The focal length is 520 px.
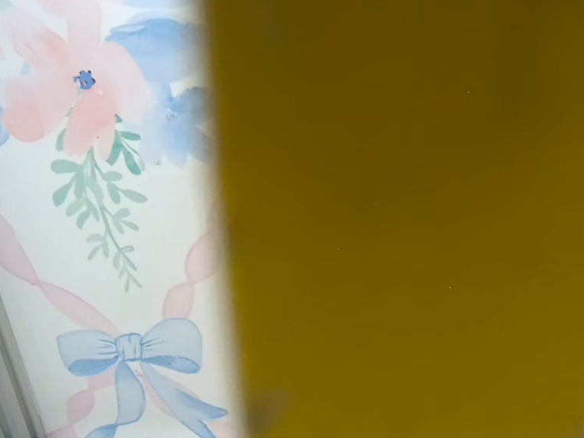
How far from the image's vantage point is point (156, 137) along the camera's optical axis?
473mm

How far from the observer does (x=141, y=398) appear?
0.561m

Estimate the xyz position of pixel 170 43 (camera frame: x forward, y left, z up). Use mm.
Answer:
(449, 91, 127)

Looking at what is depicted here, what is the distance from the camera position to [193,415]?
561 mm

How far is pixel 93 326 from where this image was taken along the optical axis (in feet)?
1.765

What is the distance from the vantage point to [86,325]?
0.539 meters

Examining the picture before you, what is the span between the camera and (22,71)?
0.468m

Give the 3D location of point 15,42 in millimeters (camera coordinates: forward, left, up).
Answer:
(461, 209, 125)

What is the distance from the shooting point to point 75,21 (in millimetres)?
452

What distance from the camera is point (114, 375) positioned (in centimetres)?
55.5

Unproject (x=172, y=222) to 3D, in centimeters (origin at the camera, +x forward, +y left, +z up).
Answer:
(49.5, 10.3, -0.6)

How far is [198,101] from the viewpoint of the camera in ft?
1.502
